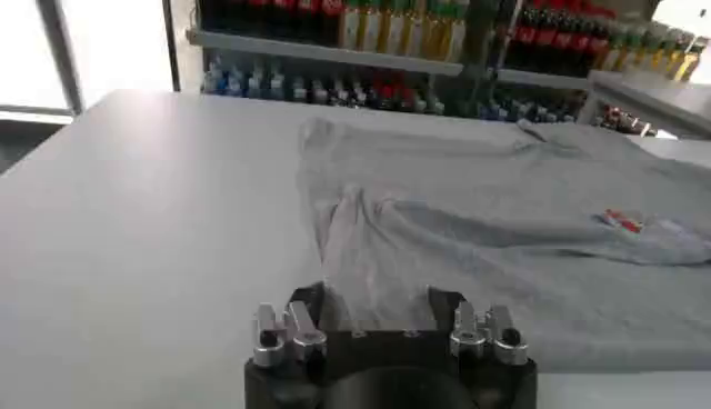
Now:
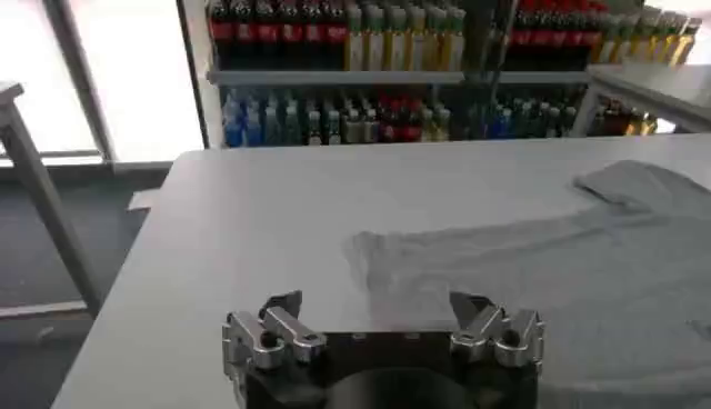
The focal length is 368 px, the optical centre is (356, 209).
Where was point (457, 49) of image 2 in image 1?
[457, 38]
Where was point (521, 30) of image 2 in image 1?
[526, 27]
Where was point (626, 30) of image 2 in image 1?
[632, 40]
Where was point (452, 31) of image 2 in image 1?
[454, 19]
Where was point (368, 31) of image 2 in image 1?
[366, 7]
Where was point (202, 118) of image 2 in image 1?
[177, 83]
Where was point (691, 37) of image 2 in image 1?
[697, 55]
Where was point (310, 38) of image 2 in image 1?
[303, 6]
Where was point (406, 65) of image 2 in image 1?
[402, 49]
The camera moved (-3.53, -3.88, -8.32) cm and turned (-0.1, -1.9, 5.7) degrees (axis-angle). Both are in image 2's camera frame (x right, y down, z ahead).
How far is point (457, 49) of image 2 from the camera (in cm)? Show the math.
Same point in image 1: (457, 38)
Lens distortion: small
Without the rotation = (457, 38) rotated by (0.1, 1.9, -5.7) degrees = (453, 26)
Parallax in y = 26 - 49 = -23 px
Pixels from centre = 26 - 209 = -183 px
Depth = (focal length * move down - pixels from centre * move ahead) / parallax = (368 * (-3.88) - (-183) * (-8.32)) / (-23) = (-1427.84 - 1522.56) / (-23) = -2950.4 / (-23) = 128.3 cm
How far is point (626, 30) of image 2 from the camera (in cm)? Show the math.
Same point in image 1: (632, 40)
Lens distortion: small
Without the rotation = (632, 40) rotated by (0.1, 1.9, -5.7) degrees = (633, 7)
Parallax in y = 7 - 30 = -23 px
Pixels from centre = 7 - 209 = -202 px
Depth = (focal length * move down - pixels from centre * move ahead) / parallax = (368 * (-3.88) - (-202) * (-8.32)) / (-23) = (-1427.84 - 1680.64) / (-23) = -3108.48 / (-23) = 135.2 cm
